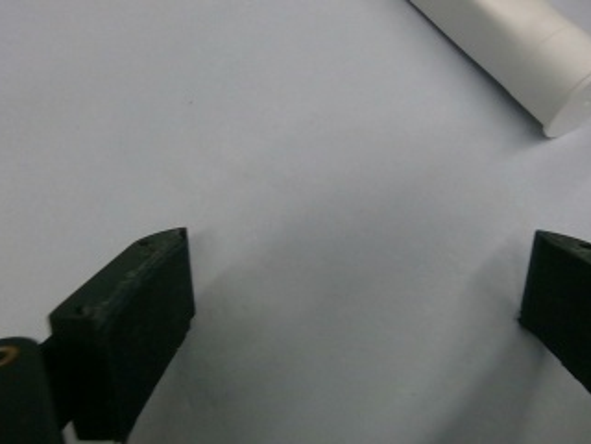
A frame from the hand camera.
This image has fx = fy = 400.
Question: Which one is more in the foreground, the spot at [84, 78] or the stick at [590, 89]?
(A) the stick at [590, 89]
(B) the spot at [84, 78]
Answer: A

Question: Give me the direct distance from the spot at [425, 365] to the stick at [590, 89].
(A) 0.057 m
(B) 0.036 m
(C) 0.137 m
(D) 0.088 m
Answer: D

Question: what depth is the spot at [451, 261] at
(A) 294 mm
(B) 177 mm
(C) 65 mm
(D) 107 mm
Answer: D

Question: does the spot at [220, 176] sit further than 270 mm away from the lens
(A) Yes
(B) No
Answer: B

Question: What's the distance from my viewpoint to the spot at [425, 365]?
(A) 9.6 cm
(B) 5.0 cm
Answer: A

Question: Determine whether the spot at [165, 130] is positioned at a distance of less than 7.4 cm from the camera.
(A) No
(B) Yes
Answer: A

